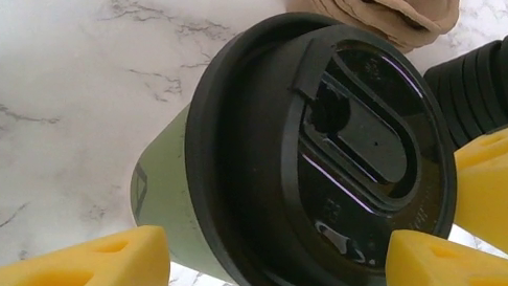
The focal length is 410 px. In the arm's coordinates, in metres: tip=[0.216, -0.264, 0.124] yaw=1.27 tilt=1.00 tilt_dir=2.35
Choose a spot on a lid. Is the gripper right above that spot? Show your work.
Lid: at (329, 167)
Spot straight below the gripper: (279, 249)
Error right in the image ≈ 0.006 m
Error up in the image ≈ 0.018 m
Image right, in the arm's axes = (cos(yaw), sin(yaw)) = (cos(1.27), sin(1.27)) = (0.296, 0.955)
Image up, in the arm's axes = (-sin(yaw), cos(yaw)) = (-0.955, 0.296)
Move = error right × image right + error up × image up = 0.006 × (0.296, 0.955) + 0.018 × (-0.955, 0.296) = (-0.015, 0.011) m
New position = tip + move = (0.216, -0.264) + (-0.015, 0.011) = (0.201, -0.253) m
Distance to move = √((-0.015)² + 0.011²) = 0.019 m
Lined up (within 0.02 m)? 0.019 < 0.02, so yes
